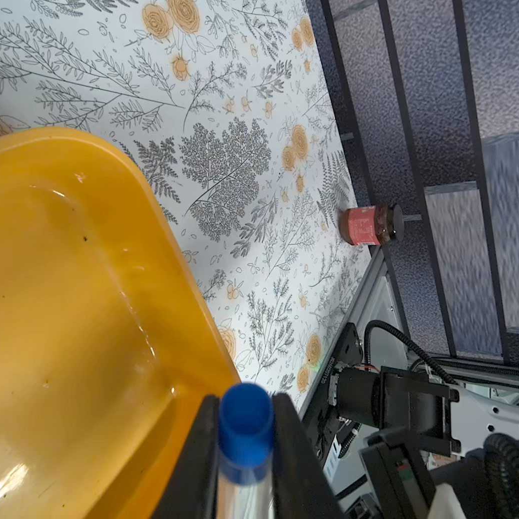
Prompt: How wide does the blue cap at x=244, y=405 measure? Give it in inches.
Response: Close to 0.5 inches.

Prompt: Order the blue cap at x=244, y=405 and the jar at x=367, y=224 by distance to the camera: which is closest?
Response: The blue cap is closest.

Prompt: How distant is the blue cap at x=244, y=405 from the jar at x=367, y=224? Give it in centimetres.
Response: They're about 46.4 centimetres apart.

